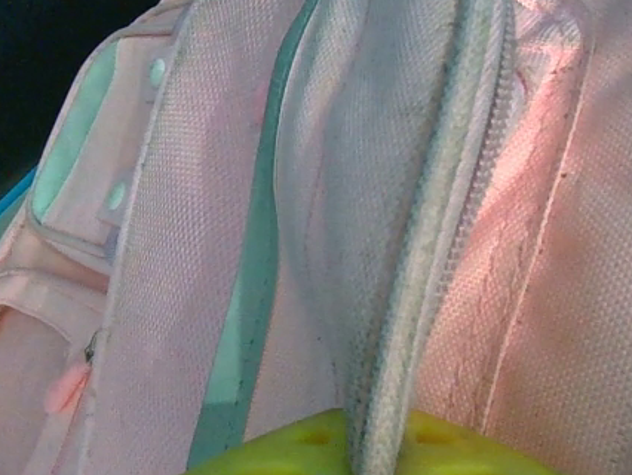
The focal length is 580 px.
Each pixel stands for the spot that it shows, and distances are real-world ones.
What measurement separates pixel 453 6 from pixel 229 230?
0.256 ft

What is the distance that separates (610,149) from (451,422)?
50mm

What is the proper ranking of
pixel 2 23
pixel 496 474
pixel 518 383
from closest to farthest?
1. pixel 496 474
2. pixel 518 383
3. pixel 2 23

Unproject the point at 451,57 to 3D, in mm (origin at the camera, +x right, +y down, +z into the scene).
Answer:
(19, -26, 80)

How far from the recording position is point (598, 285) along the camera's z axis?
0.083m

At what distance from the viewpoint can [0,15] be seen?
1.138ft

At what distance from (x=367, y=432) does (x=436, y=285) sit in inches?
0.83

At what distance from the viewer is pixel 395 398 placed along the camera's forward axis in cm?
7.4

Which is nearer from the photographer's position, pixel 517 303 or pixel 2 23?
pixel 517 303

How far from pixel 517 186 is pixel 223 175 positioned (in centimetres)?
7.5

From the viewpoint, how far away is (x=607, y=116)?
0.295 ft

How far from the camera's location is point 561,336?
86mm

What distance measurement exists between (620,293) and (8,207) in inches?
16.38

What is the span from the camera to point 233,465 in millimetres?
72

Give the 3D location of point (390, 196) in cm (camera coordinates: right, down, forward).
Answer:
(1.1, -0.6, 8.3)

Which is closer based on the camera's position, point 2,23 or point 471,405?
point 471,405

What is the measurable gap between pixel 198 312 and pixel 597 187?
0.096 metres

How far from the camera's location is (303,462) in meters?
0.073

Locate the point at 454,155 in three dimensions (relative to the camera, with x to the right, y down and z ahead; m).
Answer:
(0.019, -0.011, 0.077)

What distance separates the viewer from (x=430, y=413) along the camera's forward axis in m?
0.089

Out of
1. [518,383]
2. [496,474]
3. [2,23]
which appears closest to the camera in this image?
[496,474]

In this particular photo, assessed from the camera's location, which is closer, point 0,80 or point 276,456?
point 276,456

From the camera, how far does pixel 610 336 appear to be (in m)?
0.081
